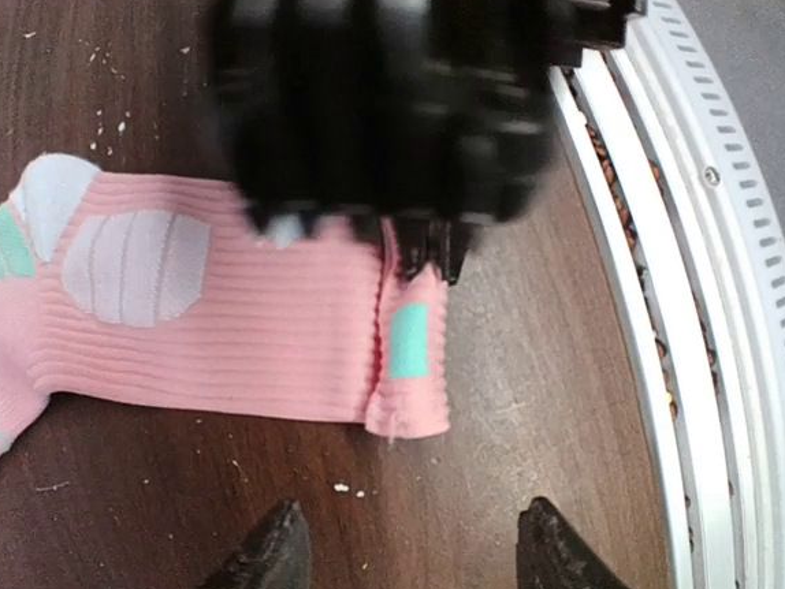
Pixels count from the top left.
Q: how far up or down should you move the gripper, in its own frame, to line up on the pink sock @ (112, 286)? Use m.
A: 0.025 up
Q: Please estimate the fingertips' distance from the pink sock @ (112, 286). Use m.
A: 0.132
